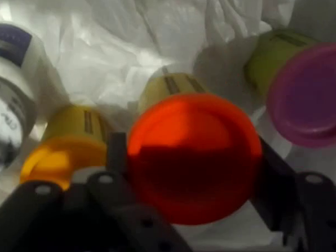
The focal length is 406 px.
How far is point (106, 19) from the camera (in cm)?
21.0
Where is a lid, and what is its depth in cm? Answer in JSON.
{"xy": [195, 156], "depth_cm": 14.6}
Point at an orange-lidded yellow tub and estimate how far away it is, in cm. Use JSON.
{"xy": [67, 144], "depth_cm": 19.1}
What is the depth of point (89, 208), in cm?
11.7
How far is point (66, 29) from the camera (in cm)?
20.9
